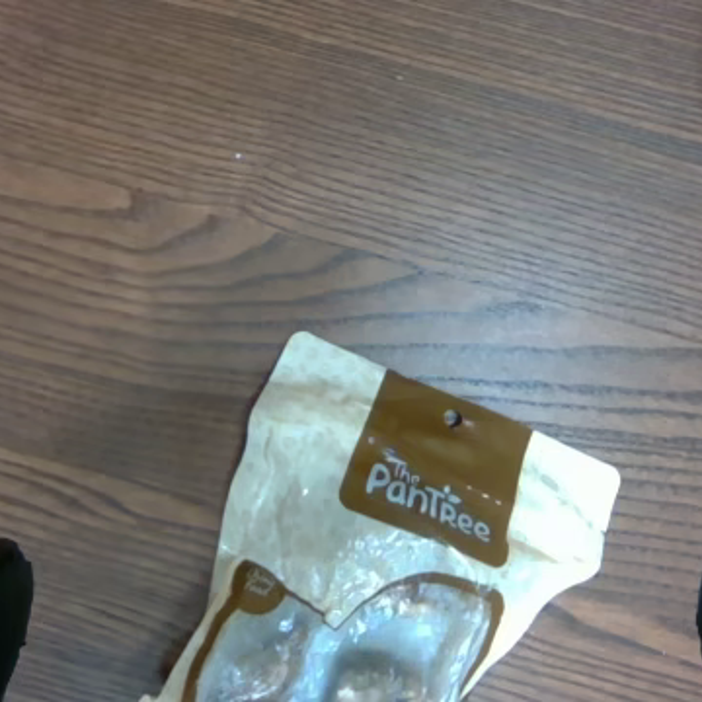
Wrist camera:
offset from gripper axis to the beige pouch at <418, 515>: 2.4cm right; 9.3cm down
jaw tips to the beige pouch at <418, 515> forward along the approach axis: 12.3cm
